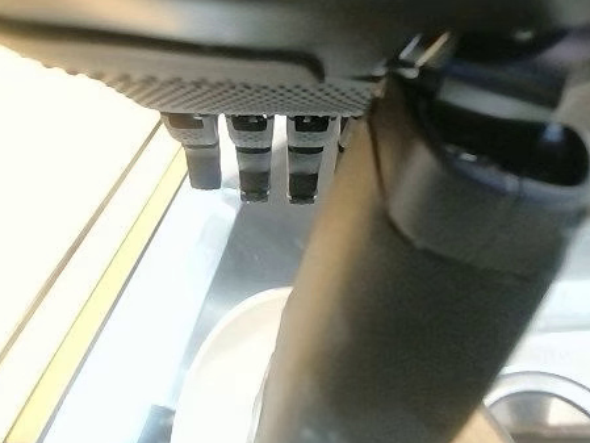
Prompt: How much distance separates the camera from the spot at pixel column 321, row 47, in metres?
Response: Somewhere near 0.054 metres.

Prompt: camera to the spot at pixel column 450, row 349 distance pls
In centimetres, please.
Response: It's about 6.0 centimetres away.

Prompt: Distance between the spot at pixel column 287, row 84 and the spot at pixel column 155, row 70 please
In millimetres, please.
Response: That's roughly 21 millimetres.

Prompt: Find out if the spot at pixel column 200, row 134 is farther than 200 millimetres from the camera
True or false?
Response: false

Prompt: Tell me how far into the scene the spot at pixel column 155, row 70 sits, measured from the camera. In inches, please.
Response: Roughly 2.5 inches.

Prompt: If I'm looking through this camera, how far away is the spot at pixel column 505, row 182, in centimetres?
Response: Roughly 4.8 centimetres.

